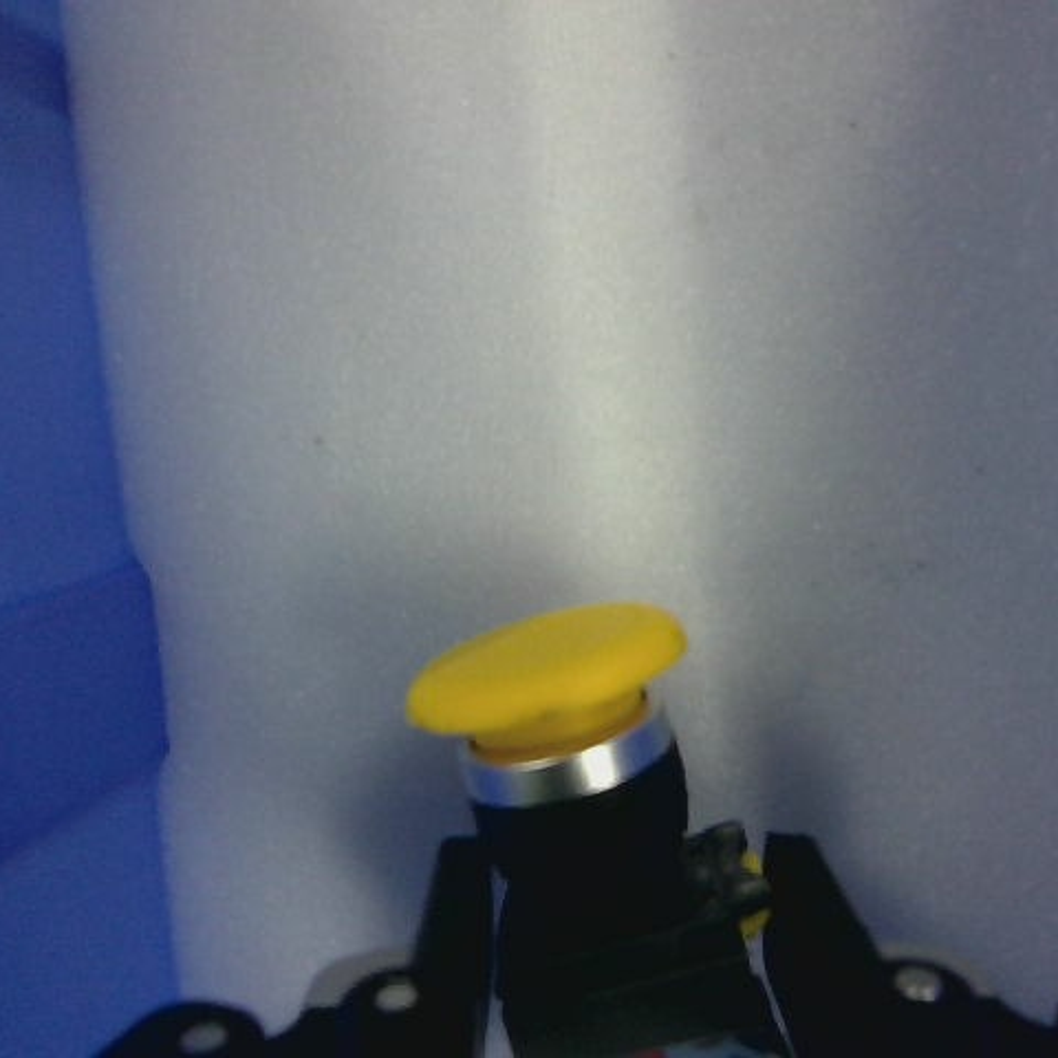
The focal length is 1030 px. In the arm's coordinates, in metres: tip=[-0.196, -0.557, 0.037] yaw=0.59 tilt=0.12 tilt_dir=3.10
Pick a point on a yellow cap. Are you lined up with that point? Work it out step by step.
Yellow cap: pixel (549, 684)
Where the gripper would land: (626, 898)
Error right in the image ≈ -0.009 m
Error up in the image ≈ 0.039 m
Image right, in the arm's axes = (cos(yaw), sin(yaw)) = (cos(0.59), sin(0.59)) = (0.831, 0.556)
Image up, in the arm's axes = (-sin(yaw), cos(yaw)) = (-0.556, 0.831)
Move = error right · image right + error up · image up = -0.009 · (0.831, 0.556) + 0.039 · (-0.556, 0.831) = (-0.029, 0.027) m
Goal = tip + move = (-0.196, -0.557) + (-0.029, 0.027) = (-0.225, -0.530) m
Distance to move = √((-0.029)² + 0.027²) = 0.040 m
Lined up (within 0.02 m)? 0.040 ≥ 0.02, so no
